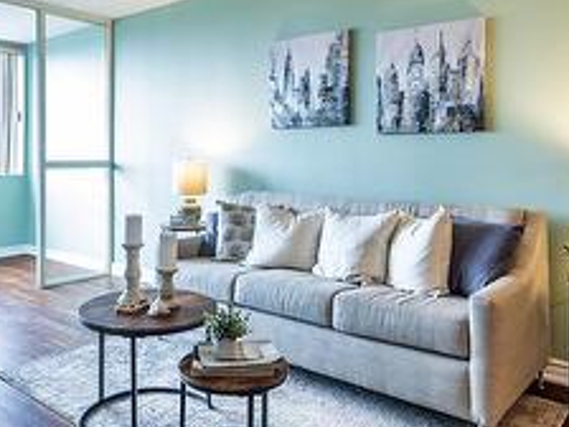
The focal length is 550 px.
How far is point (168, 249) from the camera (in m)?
2.412
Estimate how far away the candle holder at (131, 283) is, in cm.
243.6
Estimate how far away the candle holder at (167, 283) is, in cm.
242.6
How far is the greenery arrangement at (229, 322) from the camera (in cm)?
208.0
